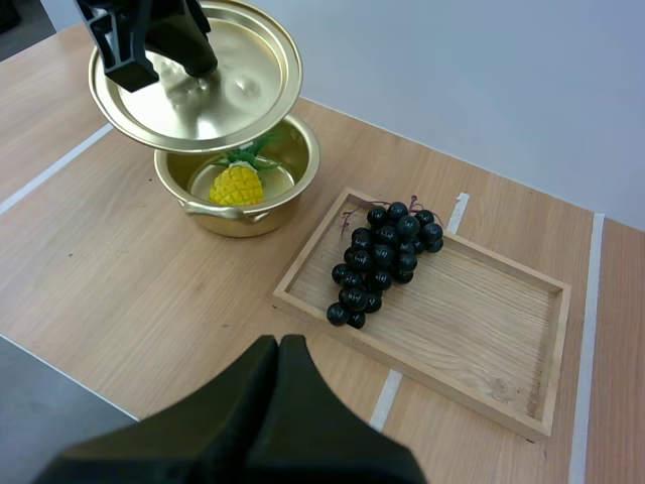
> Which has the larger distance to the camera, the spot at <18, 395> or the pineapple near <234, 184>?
the spot at <18, 395>
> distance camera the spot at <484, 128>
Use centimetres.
around 48.3 centimetres
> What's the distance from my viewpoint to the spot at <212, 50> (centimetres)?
around 30.7 centimetres
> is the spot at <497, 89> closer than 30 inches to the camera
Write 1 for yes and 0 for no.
1
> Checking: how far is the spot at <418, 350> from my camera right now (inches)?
around 14.3 inches
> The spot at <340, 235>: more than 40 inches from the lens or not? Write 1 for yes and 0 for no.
0
